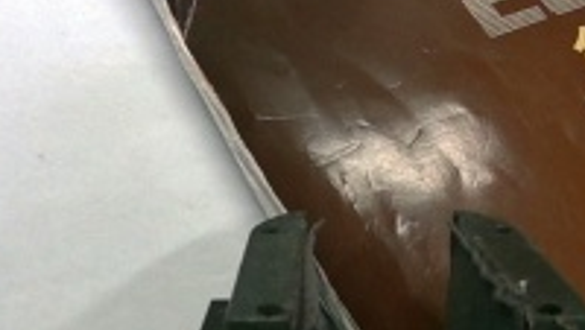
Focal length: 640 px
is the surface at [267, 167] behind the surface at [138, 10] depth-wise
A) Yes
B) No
B
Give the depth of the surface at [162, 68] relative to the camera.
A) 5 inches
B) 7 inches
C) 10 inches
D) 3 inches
A
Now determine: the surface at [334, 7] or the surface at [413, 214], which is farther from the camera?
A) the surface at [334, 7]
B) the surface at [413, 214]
A
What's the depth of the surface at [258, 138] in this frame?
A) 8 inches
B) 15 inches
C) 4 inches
C
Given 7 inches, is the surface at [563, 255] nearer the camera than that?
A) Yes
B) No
A
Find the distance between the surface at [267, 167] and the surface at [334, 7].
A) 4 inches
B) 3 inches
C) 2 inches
C
